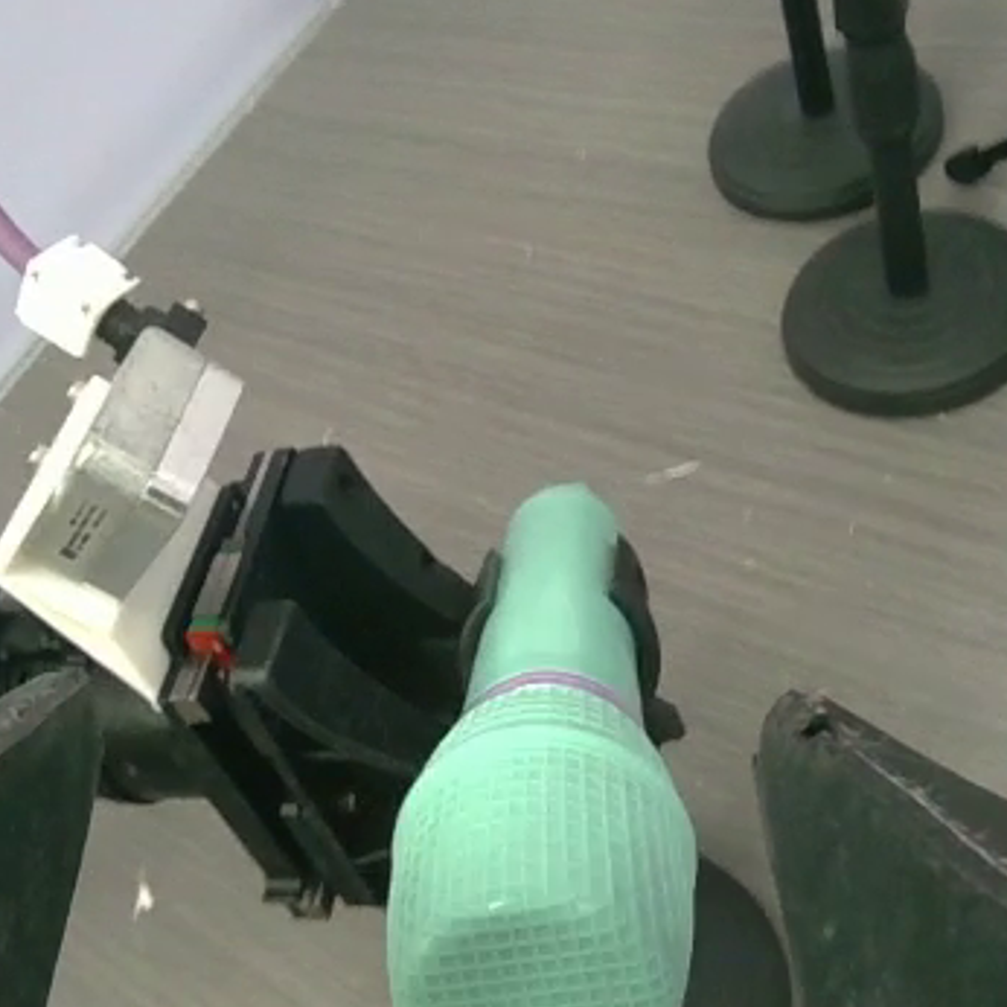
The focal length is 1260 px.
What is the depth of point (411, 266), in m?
0.690
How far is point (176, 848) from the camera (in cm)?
54.0
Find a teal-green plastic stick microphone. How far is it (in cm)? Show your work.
Pixel: (542, 828)
Endpoints: (410, 794), (686, 812)
Apparent span = sqrt((686 - 410)^2 + (812 - 794)^2) = 277 px
Real span: about 3.9 cm
Depth = focal length * real span / apparent span = 1260 * 3.9 / 277 = 17.7 cm
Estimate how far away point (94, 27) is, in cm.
82.8
